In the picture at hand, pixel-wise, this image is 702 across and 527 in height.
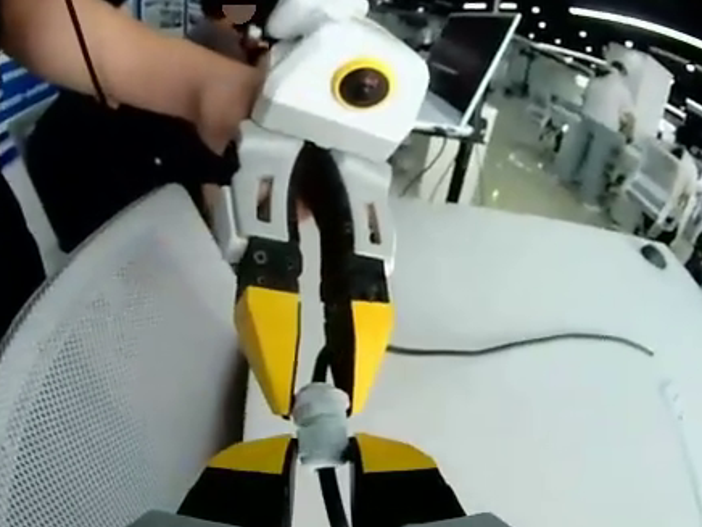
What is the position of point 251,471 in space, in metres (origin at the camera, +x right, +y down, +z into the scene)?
(-0.025, 0.055, 0.075)

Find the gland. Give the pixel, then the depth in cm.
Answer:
(322, 424), 10.9 cm

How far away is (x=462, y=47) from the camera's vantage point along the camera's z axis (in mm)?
564

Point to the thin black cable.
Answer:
[338, 514]

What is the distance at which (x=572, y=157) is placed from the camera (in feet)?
9.794

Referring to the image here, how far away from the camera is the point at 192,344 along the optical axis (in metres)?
0.272

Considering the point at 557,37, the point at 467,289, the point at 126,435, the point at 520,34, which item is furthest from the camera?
the point at 520,34

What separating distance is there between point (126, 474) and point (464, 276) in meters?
0.451

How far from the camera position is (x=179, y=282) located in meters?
0.272

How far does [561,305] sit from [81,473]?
0.582m

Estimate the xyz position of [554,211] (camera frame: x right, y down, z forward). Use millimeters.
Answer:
(1808, -456, 2600)

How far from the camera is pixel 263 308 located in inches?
4.87

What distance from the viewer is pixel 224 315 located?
32.3cm

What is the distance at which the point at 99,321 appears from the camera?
0.186 m

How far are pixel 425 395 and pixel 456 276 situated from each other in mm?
201

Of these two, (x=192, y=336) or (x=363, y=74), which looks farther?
(x=192, y=336)

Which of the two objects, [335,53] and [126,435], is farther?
[126,435]

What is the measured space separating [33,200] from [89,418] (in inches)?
33.67

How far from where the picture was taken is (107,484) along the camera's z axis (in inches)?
5.58
